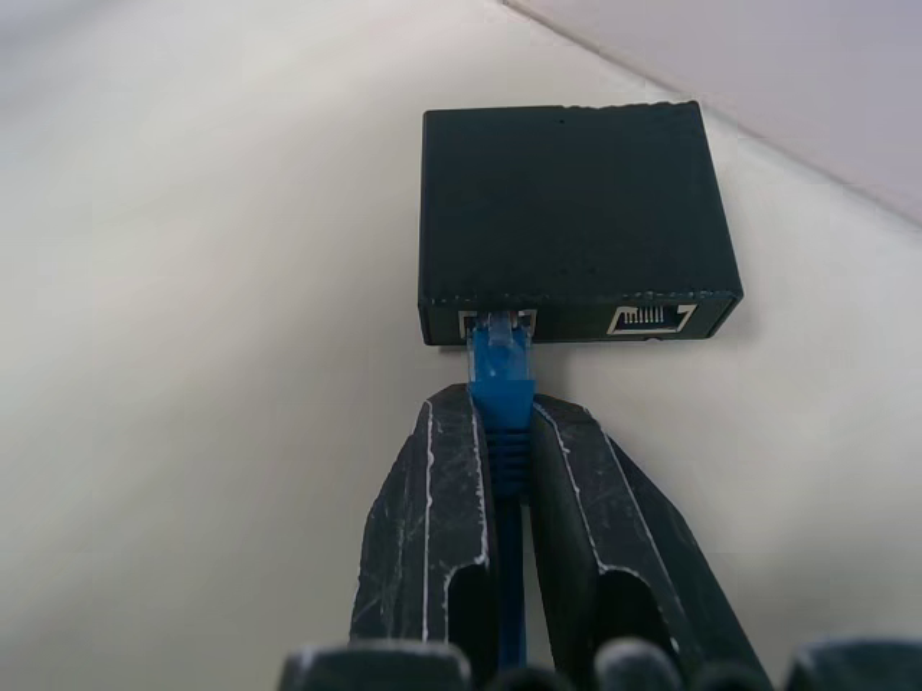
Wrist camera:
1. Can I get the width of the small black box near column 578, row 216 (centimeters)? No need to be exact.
About 6 cm across.
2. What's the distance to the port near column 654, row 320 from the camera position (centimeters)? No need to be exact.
It's 10 cm away.
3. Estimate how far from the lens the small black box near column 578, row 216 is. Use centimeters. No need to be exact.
I'd estimate 11 cm.
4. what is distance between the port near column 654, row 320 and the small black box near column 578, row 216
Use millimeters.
Around 24 mm, point to point.
